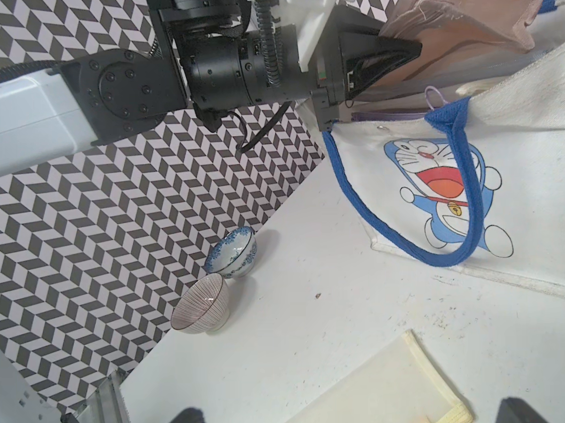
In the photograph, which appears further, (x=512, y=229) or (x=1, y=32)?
(x=1, y=32)

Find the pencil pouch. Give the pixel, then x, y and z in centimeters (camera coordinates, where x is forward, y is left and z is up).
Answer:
[464,16], at (25.1, -14.2, 14.1)

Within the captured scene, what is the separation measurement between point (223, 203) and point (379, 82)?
1.706 ft

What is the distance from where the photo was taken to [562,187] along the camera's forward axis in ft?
0.775

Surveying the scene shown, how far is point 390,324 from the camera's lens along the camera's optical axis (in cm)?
39.9

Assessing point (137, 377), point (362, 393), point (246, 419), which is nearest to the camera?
point (362, 393)

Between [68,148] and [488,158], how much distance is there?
1.110 feet

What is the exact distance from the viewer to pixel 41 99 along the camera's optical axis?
27.8 cm

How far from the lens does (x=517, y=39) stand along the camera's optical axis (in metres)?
0.249

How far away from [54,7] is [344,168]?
0.561 meters

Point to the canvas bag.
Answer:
(553, 167)

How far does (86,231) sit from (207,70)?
1.580 feet

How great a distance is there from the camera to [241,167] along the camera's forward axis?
0.806 meters

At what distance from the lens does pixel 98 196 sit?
2.167 ft

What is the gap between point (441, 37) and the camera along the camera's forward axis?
0.902 ft

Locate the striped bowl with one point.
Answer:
[203,305]

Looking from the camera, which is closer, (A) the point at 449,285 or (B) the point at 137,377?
(A) the point at 449,285

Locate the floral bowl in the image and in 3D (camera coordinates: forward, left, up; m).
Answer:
[233, 251], at (0.687, 0.090, -0.077)

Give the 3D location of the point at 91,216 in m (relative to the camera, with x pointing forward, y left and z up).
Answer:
(0.657, 0.335, -0.011)

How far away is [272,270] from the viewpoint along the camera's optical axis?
0.635m

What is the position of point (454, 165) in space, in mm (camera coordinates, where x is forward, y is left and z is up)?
(281, -154, 38)
